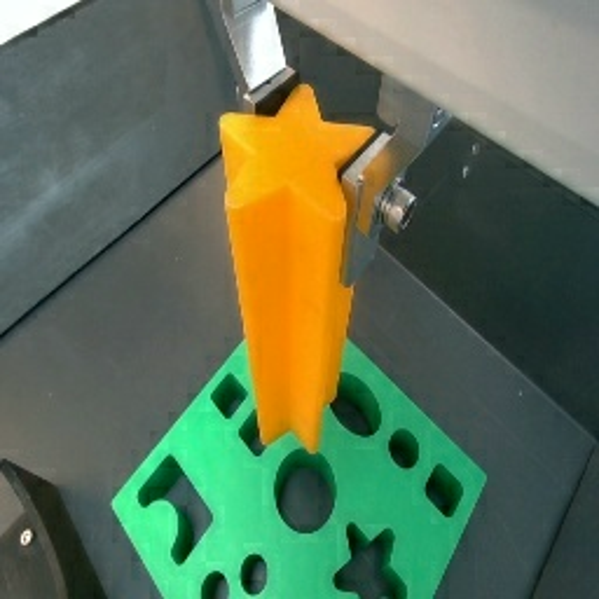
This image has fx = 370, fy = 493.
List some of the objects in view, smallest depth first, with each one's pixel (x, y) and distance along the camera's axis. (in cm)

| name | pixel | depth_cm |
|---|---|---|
| black plastic part | [43, 555] | 32.7 |
| green shape sorter board | [202, 513] | 34.1 |

